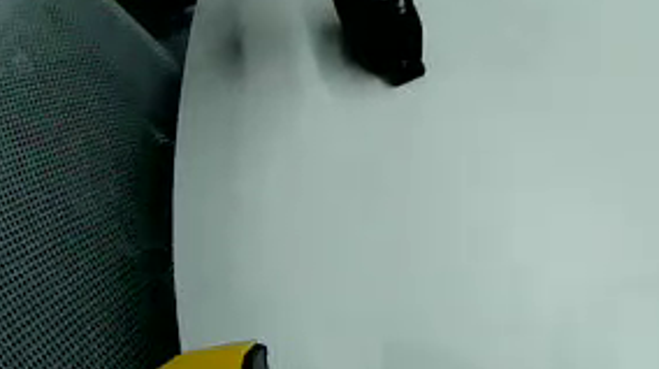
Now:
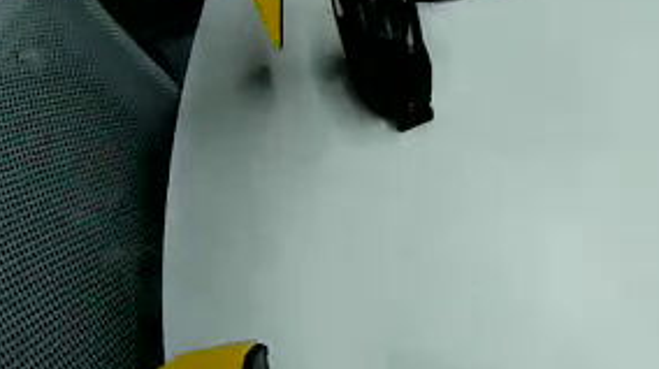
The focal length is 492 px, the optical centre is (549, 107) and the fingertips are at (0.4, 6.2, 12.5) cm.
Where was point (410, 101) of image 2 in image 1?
[403, 58]
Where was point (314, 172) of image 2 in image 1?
[314, 132]
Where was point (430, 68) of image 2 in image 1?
[421, 30]
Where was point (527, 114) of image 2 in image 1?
[513, 70]
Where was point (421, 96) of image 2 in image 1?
[413, 53]
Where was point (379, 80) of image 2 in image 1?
[372, 39]
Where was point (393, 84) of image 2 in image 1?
[386, 43]
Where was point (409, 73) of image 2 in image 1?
[401, 31]
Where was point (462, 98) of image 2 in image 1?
[452, 58]
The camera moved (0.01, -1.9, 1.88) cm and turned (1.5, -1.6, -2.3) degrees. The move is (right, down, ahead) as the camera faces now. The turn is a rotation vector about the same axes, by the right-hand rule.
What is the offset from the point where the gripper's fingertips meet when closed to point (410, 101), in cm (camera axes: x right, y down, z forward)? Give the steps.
In image 1: (403, 58)
Lens distortion: too large to triangulate
Depth by eye ≈ 28.3 cm
Right of the camera ≈ -8.2 cm
Down from the camera ≈ -0.3 cm
From the fingertips = (right, down, depth) - fingertips = (-8.2, -0.3, 28.3) - (0.4, 6.2, 12.5) = (-8.6, -6.5, 15.8) cm
Would the fingertips close on that exact spot? no
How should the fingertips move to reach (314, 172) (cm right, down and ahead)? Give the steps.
In image 1: (314, 132)
Lens distortion: too large to triangulate
Depth by eye ≈ 25.1 cm
Right of the camera ≈ -13.1 cm
Down from the camera ≈ 3.6 cm
From the fingertips = (right, down, depth) - fingertips = (-13.1, 3.6, 25.1) - (0.4, 6.2, 12.5) = (-13.5, -2.6, 12.6) cm
Would the fingertips close on that exact spot? no
